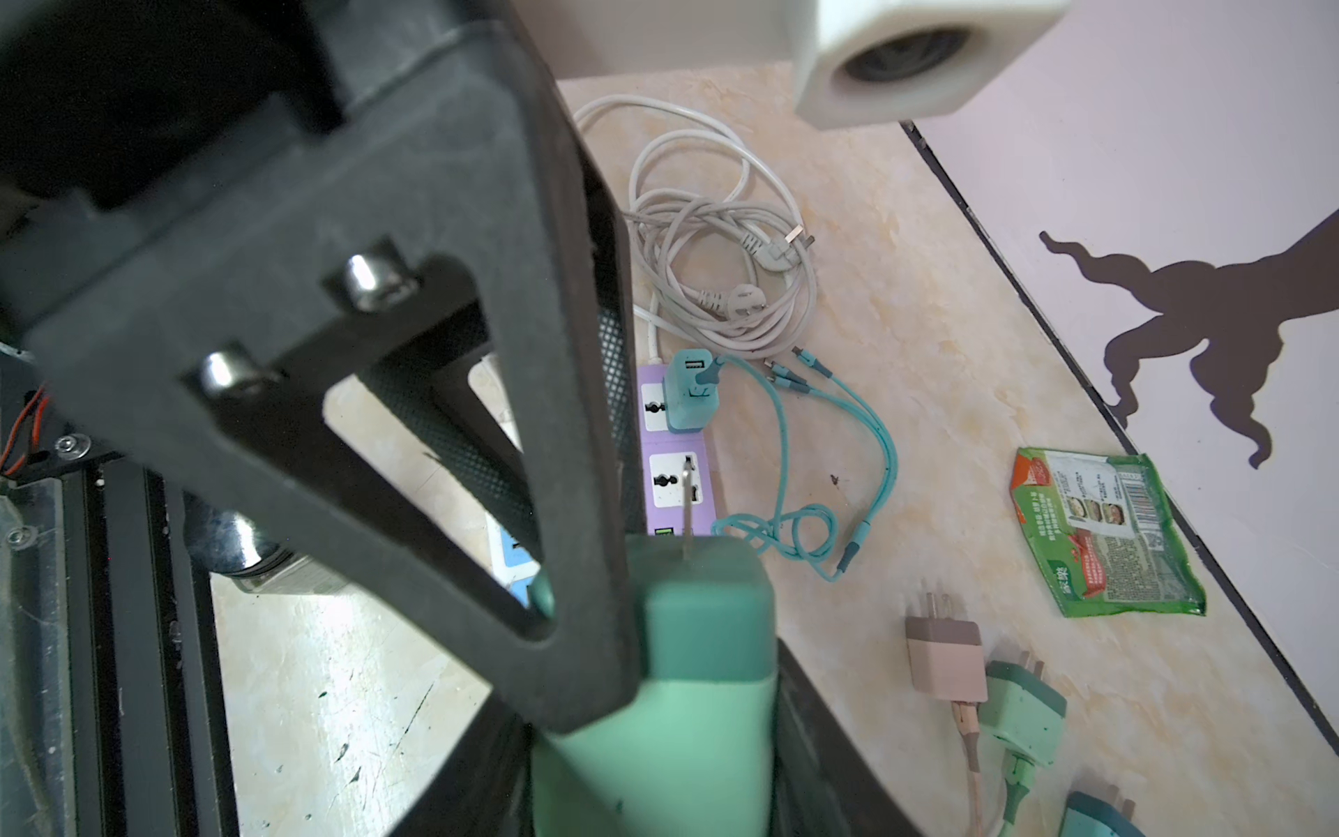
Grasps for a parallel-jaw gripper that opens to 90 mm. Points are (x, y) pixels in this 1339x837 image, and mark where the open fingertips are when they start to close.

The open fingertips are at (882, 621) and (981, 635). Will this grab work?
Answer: Yes

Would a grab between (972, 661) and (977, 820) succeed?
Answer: No

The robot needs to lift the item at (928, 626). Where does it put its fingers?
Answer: [[926, 587], [933, 732]]

